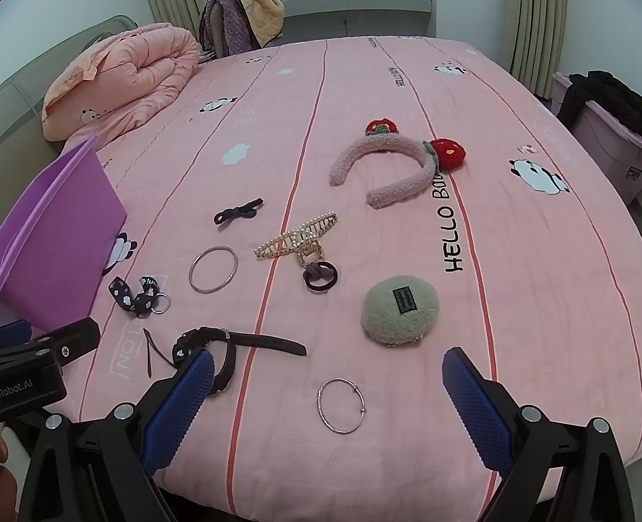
- pixel x=472, y=224 range from camera (centimetres): 34
- pixel x=357, y=443 range from camera (centimetres): 22
- pixel x=359, y=320 range from camera (centimetres): 29
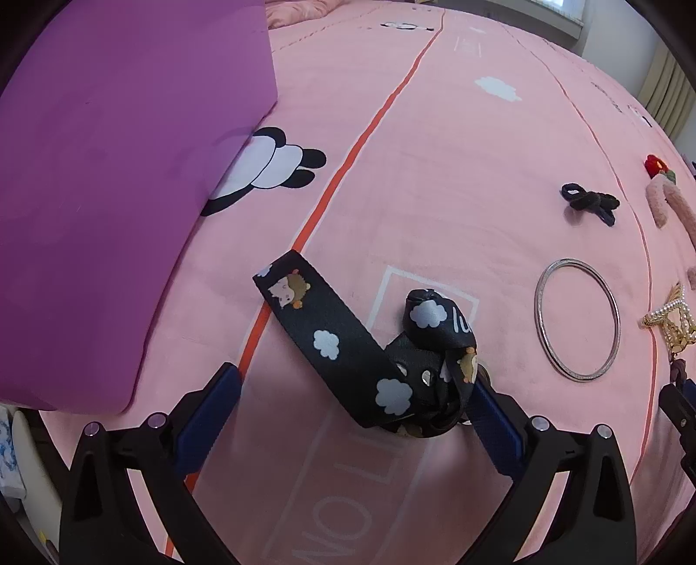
- the black cartoon-print strap keychain near x=370, y=361 range from camera (centimetres): 8
- pixel x=313, y=259 range from camera (centimetres): 13
- pixel x=199, y=91 range from camera (centimetres): 10
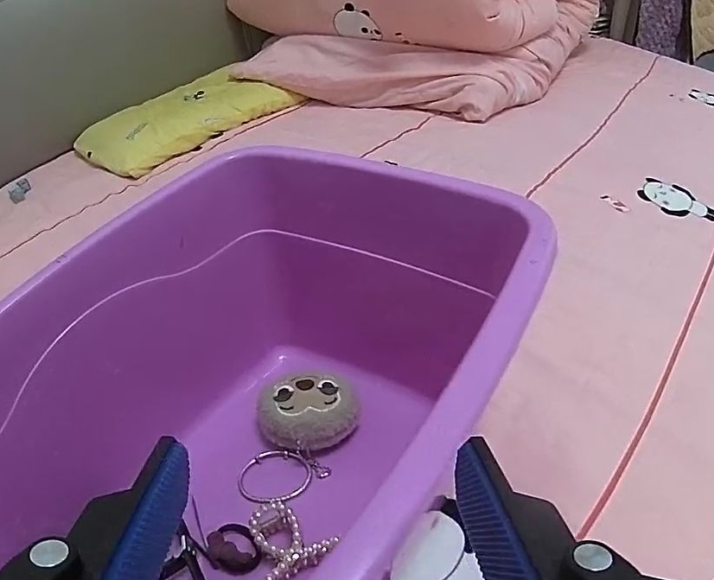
- pixel x=586, y=164 range from camera (centimetres): 73
- the purple plastic tub near x=501, y=334 range from camera (centimetres): 21
- the pearl clip near x=285, y=555 range from camera (centimetres): 31
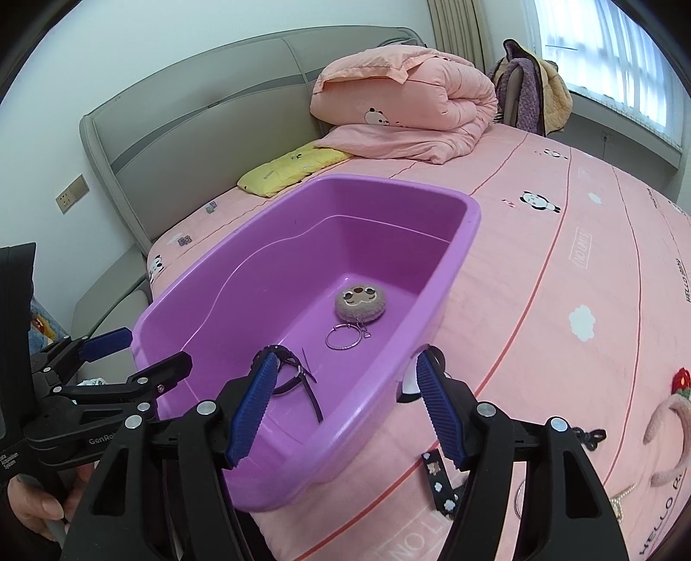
- the black watch near x=298, y=376 range from camera (centimetres): 35
- the round plush keychain near x=361, y=304 range from camera (centimetres): 39
- the patterned black strap near x=441, y=479 range from camera (centimetres): 21
